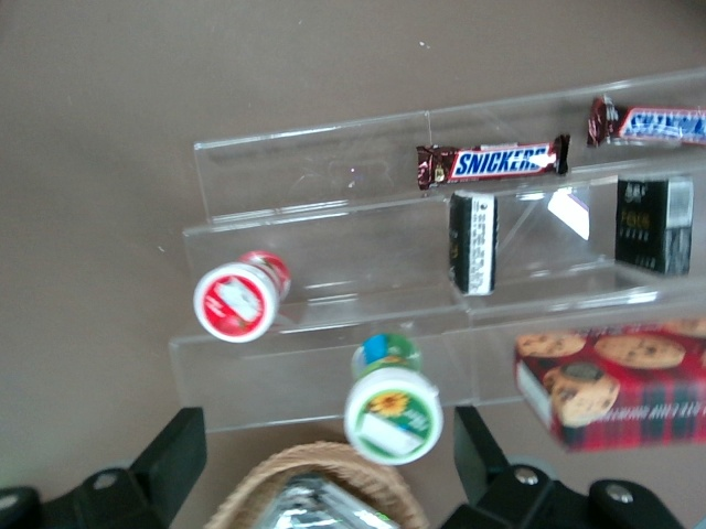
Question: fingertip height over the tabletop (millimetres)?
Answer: Approximately 313 millimetres

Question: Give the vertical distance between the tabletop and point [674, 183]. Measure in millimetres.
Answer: Approximately 144 millimetres

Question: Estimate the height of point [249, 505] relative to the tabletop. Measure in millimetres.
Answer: Approximately 38 millimetres

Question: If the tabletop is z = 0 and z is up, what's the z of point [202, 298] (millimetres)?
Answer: Approximately 171 millimetres

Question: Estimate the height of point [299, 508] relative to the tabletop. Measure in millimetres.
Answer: Approximately 90 millimetres

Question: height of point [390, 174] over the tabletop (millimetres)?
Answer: Approximately 0 millimetres

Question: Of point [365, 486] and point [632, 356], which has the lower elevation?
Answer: Point [365, 486]

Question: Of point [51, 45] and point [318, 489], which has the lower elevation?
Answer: Point [51, 45]

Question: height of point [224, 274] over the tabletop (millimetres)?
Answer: Approximately 171 millimetres

